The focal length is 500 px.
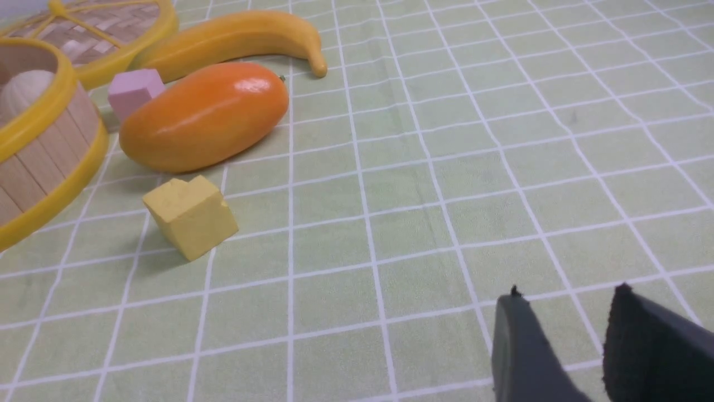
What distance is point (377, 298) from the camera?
26.8 centimetres

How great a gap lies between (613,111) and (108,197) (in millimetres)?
362

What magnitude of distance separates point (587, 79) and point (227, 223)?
0.934 ft

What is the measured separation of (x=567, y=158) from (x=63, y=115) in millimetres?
345

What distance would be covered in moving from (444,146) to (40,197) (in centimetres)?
27.9

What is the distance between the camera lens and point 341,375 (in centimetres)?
24.0

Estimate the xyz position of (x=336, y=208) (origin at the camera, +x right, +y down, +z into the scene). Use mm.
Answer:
(-20, -1, 323)

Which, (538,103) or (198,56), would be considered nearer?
(538,103)

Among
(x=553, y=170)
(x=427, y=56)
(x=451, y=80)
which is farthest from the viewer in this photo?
(x=427, y=56)

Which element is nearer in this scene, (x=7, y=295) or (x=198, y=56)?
(x=7, y=295)

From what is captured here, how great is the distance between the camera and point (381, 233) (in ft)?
0.991

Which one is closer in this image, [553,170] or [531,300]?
[531,300]

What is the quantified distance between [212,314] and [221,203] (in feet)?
0.215

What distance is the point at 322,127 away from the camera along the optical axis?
391mm

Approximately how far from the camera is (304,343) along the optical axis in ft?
0.837

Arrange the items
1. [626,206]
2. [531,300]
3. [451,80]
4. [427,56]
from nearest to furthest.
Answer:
[531,300]
[626,206]
[451,80]
[427,56]

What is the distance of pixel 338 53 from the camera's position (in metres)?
0.473

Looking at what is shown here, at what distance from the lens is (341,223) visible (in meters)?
0.312

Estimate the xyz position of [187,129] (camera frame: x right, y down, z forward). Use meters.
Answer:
(-0.122, -0.054, 0.342)

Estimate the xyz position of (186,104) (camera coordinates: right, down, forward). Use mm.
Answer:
(-123, -72, 346)

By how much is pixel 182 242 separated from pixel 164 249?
0.030 meters

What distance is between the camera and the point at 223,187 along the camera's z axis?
1.164ft

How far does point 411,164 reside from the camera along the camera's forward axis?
343mm
